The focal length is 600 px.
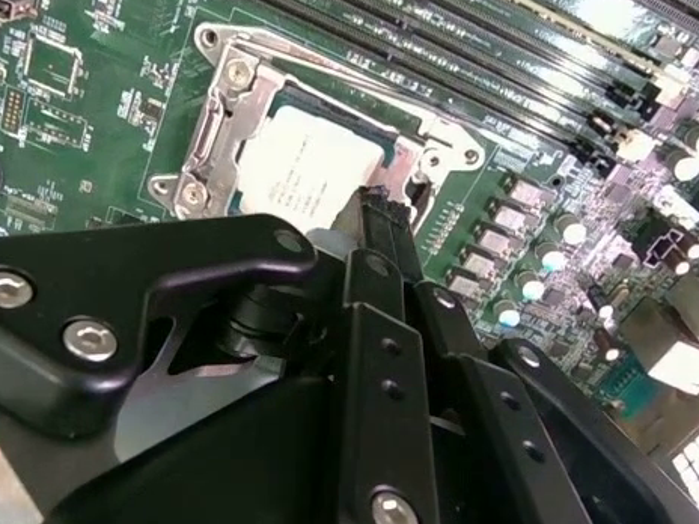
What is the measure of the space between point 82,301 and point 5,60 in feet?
0.507

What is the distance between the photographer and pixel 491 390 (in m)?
0.096

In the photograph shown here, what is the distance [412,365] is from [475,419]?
0.041 ft

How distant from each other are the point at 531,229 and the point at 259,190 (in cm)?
9.8

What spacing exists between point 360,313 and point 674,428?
18.5 cm

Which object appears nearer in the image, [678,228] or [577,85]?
[577,85]

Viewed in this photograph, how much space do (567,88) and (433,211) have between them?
0.059 metres

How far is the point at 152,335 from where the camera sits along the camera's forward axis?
0.312 feet

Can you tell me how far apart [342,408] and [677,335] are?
177mm

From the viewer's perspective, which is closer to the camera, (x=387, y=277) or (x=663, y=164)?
(x=387, y=277)

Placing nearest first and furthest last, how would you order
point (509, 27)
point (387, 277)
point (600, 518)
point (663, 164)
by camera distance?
point (600, 518) → point (387, 277) → point (509, 27) → point (663, 164)

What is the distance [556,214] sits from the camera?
0.216m

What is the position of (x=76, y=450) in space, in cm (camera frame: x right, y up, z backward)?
(-3.3, -2.3, -7.0)

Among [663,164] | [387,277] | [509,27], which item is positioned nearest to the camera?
[387,277]

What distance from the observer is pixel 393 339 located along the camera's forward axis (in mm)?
98

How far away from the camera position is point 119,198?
0.701 feet

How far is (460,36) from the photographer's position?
18.3cm

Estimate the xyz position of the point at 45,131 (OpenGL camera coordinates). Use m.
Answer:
(-0.105, 0.045, -0.201)

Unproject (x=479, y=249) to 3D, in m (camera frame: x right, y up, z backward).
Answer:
(0.047, 0.005, -0.219)

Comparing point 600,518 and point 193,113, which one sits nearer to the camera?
point 600,518

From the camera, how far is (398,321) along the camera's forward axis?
0.104 metres

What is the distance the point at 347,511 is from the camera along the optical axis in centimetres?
6.3

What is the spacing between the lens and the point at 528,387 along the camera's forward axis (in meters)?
0.114
